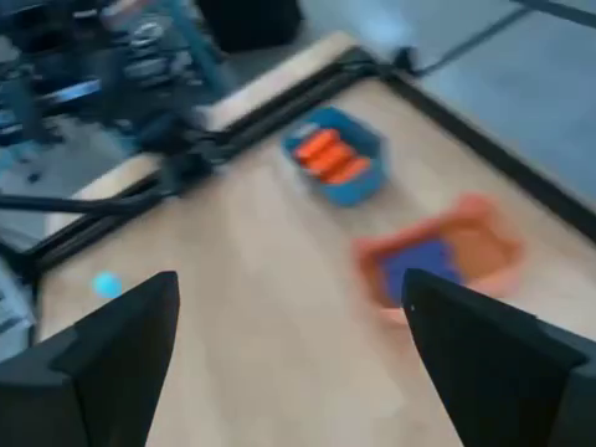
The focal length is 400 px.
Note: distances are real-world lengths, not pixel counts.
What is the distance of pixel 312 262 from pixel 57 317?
17.69 inches

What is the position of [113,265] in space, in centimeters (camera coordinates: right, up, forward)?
(-32.1, -7.2, 66.6)

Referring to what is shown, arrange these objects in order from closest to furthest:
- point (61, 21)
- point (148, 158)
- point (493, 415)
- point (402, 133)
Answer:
point (493, 415) → point (61, 21) → point (402, 133) → point (148, 158)

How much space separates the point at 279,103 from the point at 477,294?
0.695 metres

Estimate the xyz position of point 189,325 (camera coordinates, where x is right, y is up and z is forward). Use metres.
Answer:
(-0.150, -0.140, 0.538)

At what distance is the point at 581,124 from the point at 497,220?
1.407 metres

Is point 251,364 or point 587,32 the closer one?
point 251,364

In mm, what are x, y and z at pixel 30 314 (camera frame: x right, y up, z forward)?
(-467, -159, 652)

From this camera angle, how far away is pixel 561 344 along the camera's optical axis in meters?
0.071

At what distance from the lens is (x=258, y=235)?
594 millimetres

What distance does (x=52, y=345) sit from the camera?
6.1cm

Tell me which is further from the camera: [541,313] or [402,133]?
[402,133]

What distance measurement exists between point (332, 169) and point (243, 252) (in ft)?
0.581

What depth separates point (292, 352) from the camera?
470 millimetres

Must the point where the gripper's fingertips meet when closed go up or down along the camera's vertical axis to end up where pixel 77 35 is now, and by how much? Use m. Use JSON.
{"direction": "up", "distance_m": 0.214}

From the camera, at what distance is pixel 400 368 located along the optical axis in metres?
0.421

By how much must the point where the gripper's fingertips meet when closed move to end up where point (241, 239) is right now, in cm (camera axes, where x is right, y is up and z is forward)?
(-8.6, -0.5, 49.1)

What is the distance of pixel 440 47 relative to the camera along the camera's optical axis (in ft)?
6.812

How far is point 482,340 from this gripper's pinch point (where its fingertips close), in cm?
4.7

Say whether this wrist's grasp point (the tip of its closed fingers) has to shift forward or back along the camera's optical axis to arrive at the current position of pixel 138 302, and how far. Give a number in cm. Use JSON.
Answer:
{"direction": "back", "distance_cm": 3.0}

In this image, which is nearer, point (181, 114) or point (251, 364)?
point (251, 364)

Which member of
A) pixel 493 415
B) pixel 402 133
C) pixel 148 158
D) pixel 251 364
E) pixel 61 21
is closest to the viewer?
pixel 493 415

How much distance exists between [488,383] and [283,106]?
709 millimetres

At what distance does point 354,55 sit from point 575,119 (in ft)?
4.031

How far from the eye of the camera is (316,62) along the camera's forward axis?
793mm

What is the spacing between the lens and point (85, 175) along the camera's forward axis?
239.5cm

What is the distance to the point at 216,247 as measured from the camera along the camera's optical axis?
23.90 inches
